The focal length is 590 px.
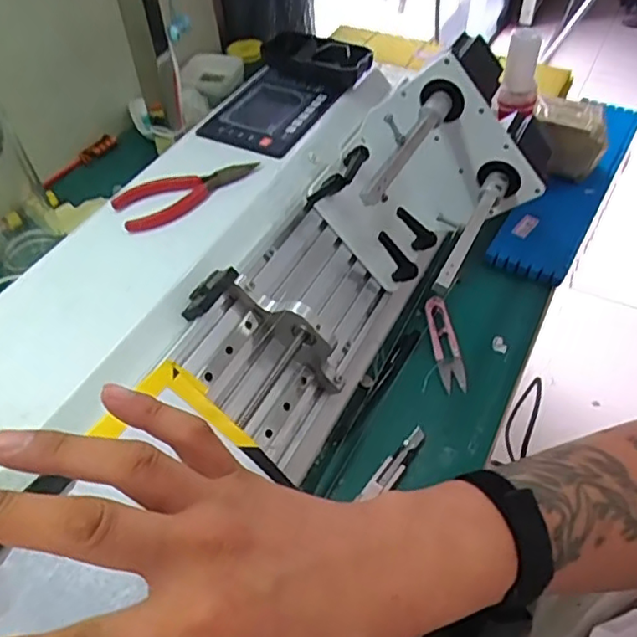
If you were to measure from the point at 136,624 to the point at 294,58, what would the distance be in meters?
0.516

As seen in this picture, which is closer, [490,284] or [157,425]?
[157,425]

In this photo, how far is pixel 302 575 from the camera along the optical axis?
25.2cm

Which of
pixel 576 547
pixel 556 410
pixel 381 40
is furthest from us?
pixel 556 410

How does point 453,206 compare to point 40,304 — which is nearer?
point 40,304

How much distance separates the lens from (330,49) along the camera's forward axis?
1.862 ft

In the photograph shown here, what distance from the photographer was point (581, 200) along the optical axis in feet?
2.238

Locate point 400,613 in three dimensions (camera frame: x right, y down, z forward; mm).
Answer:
(37, 132, 265)

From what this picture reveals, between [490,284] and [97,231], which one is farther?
[490,284]

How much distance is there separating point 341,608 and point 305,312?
20.2cm

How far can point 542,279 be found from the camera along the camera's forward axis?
0.592m

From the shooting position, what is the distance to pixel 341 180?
473 mm

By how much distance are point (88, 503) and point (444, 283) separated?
28.2cm

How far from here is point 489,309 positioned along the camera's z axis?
563 mm

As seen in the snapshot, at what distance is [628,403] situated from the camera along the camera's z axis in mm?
1489

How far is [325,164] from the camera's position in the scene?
1.665 ft

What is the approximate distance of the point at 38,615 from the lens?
29.9 centimetres

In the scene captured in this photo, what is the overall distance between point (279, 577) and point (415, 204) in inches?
14.76

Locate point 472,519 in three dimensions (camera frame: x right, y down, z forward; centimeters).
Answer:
(7.8, 10.2, 30.2)

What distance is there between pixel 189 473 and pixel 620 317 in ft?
4.958

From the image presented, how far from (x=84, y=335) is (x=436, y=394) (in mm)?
287

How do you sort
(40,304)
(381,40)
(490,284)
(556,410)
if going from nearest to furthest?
(40,304), (490,284), (381,40), (556,410)

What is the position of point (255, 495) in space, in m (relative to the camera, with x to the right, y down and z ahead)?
(-0.029, 0.081, 0.274)
